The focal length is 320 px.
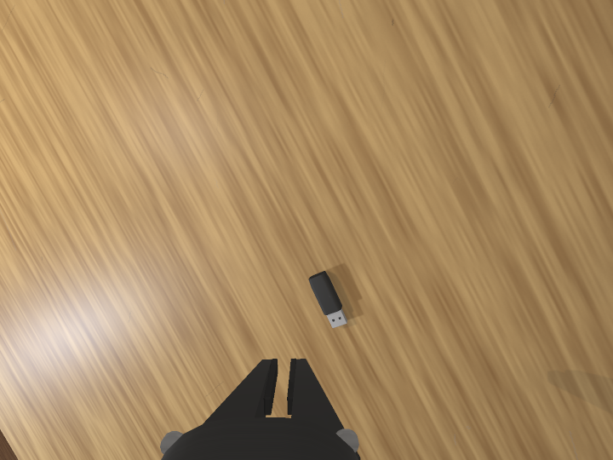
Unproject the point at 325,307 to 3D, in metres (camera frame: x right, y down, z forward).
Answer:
(0.014, 0.058, 0.241)

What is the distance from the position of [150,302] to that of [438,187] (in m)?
0.258

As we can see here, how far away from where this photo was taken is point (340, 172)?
231mm

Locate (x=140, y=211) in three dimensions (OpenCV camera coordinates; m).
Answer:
(-0.143, -0.016, 0.278)

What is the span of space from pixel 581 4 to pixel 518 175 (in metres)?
0.097

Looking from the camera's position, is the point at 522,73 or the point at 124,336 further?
the point at 124,336

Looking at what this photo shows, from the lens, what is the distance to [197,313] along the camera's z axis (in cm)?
28.1

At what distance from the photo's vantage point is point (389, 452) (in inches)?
10.24

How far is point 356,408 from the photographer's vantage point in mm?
260

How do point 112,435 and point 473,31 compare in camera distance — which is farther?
point 112,435

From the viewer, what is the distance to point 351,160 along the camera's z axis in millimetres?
228

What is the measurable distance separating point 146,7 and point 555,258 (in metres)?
0.339

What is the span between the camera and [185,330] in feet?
0.945

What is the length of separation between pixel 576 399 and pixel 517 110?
0.197 meters

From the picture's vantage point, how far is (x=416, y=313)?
0.772 ft

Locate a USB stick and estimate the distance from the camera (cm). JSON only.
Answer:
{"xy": [328, 298], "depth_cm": 23.9}

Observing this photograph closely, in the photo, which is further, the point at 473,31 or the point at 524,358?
the point at 524,358

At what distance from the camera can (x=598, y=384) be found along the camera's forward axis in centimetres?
21.4
